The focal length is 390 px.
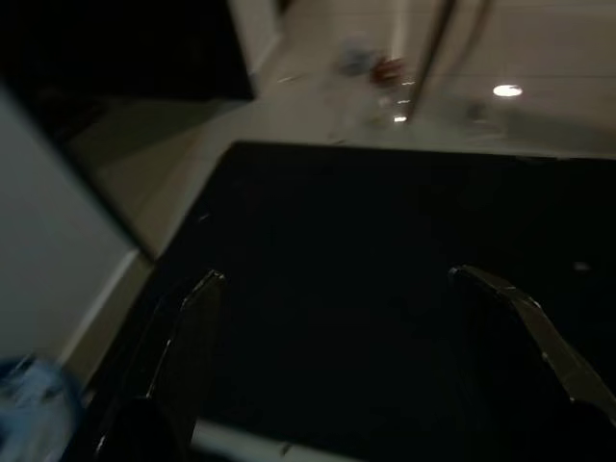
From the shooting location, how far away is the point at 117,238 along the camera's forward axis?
95.9 cm

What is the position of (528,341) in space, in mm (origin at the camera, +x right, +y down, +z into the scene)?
(42, 21, 75)

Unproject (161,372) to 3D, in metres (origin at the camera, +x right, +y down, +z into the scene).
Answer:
(-0.027, 0.026, 0.071)

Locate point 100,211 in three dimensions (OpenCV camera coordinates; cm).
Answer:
(-48.6, -4.4, 90.0)

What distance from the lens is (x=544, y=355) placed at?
0.07 m

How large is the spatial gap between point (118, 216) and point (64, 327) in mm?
276

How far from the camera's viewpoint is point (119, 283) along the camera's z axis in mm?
977

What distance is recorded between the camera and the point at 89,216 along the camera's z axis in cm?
88.1

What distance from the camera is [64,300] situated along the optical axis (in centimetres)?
85.5

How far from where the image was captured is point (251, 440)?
72.6cm

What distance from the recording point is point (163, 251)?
1040 mm

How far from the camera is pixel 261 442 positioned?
28.46 inches

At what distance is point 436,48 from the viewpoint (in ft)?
3.43
